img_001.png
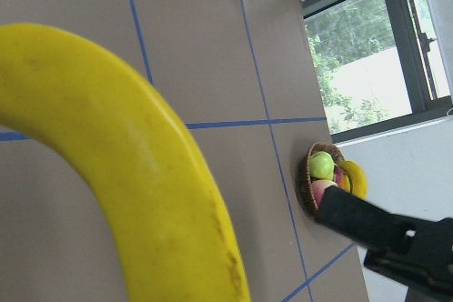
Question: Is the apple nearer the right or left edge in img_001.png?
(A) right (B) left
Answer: A

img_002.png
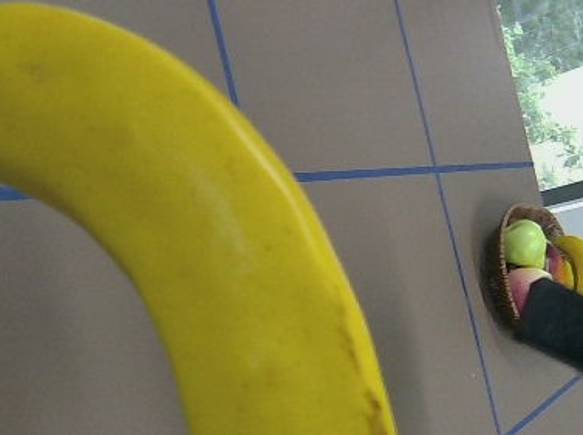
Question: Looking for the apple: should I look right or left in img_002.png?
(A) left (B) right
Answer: B

